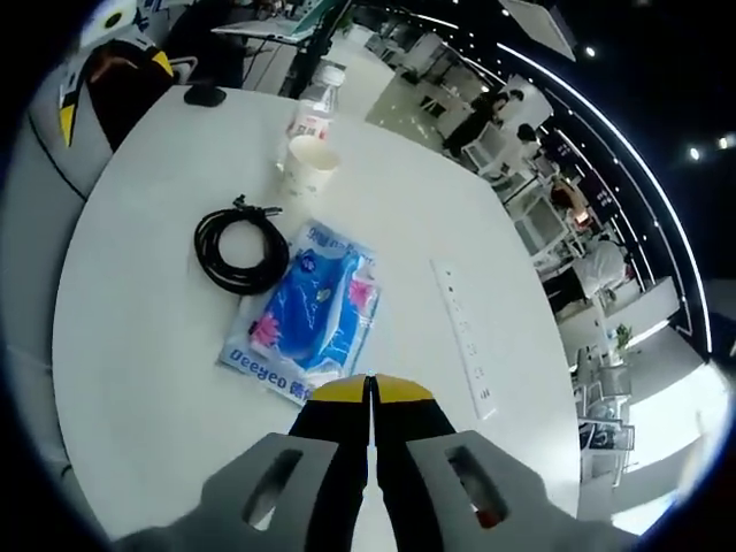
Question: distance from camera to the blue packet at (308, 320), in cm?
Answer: It's 21.8 centimetres away.

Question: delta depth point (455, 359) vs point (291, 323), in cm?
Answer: Depth difference is 12.9 centimetres.

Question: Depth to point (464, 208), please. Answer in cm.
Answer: 62.3 centimetres or so.

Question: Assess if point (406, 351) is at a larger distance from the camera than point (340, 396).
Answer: yep

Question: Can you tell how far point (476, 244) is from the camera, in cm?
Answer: It's 55.4 centimetres away.

